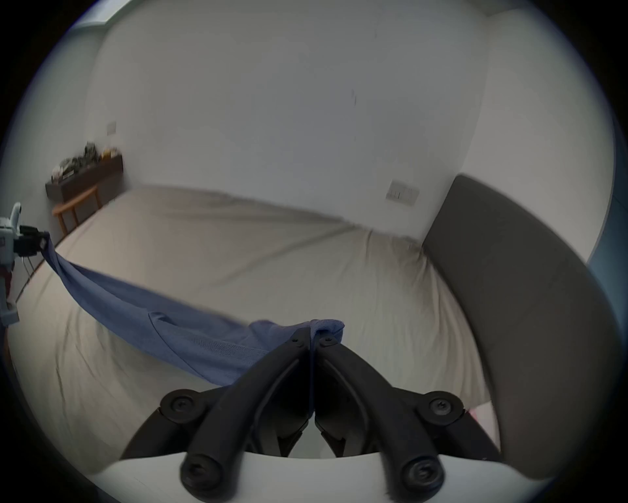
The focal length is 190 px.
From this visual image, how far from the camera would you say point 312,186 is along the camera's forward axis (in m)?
0.909

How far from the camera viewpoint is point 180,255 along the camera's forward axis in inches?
20.98

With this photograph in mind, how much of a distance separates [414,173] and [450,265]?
0.490m

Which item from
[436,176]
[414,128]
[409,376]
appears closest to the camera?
[409,376]

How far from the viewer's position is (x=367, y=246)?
2.765 ft

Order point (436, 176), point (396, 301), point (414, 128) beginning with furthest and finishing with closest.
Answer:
point (436, 176) → point (414, 128) → point (396, 301)

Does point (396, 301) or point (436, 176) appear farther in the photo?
point (436, 176)

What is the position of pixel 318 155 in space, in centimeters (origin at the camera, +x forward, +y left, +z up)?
(81.5, -2.0, 46.3)

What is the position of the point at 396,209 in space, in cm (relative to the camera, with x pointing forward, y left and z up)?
(93.5, -45.2, 23.2)

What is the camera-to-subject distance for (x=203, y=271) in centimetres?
51.3

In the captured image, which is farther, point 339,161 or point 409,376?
point 339,161

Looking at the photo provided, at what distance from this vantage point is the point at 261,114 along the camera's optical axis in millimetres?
707

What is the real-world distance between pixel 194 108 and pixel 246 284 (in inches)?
38.90

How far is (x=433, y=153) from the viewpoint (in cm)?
72.9

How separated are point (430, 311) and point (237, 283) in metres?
0.679

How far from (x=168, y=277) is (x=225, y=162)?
69.1 centimetres

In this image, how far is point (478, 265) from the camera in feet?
1.798

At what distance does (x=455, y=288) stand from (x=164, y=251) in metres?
1.179

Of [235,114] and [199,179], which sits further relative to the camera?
[199,179]

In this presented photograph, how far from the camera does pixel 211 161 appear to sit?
2.792ft

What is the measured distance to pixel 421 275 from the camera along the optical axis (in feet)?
2.497

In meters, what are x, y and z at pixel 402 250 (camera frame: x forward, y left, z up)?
(0.904, -0.461, 0.008)

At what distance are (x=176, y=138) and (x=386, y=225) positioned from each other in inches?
53.02
